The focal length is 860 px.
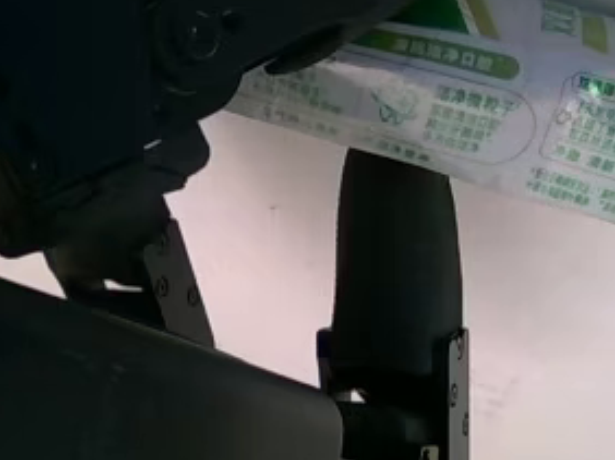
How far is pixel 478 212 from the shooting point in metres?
0.226

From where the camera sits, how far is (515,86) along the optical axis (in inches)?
5.15

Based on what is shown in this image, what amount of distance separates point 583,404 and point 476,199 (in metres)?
0.123

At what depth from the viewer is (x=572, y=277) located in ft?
0.791

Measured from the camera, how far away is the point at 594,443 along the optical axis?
1.101 ft

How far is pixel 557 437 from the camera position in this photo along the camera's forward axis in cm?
34.0

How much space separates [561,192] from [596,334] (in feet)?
0.451

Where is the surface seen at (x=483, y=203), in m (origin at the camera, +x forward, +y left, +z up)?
(0.223, -0.045, 0.007)

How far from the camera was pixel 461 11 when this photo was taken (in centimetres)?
13.3

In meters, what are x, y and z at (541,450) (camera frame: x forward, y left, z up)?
(0.356, -0.095, -0.089)

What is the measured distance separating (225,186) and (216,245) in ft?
0.129

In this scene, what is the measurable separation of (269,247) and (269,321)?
0.058 metres

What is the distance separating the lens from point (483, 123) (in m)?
0.132

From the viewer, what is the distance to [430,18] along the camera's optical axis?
129 millimetres
